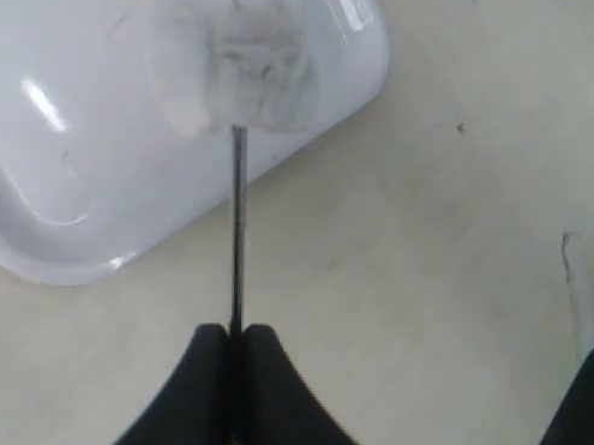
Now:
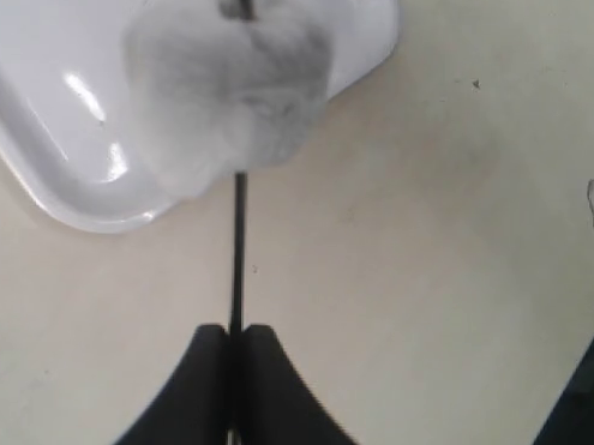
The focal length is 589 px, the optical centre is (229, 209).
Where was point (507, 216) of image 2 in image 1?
[486, 269]
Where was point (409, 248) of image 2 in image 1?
[390, 302]
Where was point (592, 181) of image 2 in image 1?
[566, 235]
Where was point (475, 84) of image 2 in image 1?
[459, 128]
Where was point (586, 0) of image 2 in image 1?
[565, 50]
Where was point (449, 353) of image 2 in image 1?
[425, 415]
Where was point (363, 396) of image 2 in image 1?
out of view
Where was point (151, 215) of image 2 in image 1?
[118, 262]
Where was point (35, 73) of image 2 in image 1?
out of view
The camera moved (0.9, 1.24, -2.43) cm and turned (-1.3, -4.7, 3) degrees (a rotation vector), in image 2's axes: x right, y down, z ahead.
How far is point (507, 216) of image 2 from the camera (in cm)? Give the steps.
Match in image 1: (486, 269)
Lens distortion: small
Corrected for the turn = (486, 269) rotated by (1.3, 4.7, -3) degrees = (548, 242)
Disparity in x = 548 − 507 = 41 px
Pixels from centre = 548 − 229 = 319 px
Depth = (focal length × move right − pixels from centre × move ahead) ÷ disparity = (589 × 0.9 − 319 × (-2.43)) ÷ 41 = (530.1 − (-775.17)) ÷ 41 = 1305.27 ÷ 41 = 31.8 cm
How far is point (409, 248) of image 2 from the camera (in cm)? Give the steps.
Match in image 1: (390, 302)
Lens distortion: small
Corrected for the turn = (390, 302) rotated by (1.3, 4.7, -3) degrees = (447, 281)
Disparity in x = 447 − 409 = 38 px
Pixels from centre = 447 − 229 = 218 px
Depth = (focal length × move right − pixels from centre × move ahead) ÷ disparity = (589 × 0.9 − 218 × (-2.43)) ÷ 38 = (530.1 − (-529.74)) ÷ 38 = 1059.84 ÷ 38 = 27.9 cm
